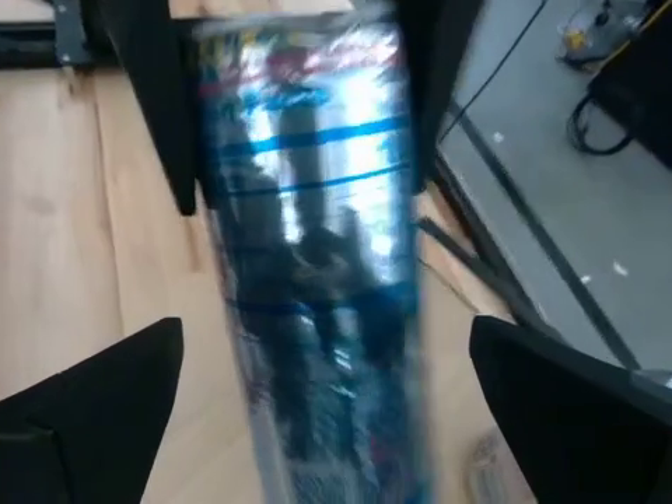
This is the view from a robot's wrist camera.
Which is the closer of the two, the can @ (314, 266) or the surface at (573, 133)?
can @ (314, 266)
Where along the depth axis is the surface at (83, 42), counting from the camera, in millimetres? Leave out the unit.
554
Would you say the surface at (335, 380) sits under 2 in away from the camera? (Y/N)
N.
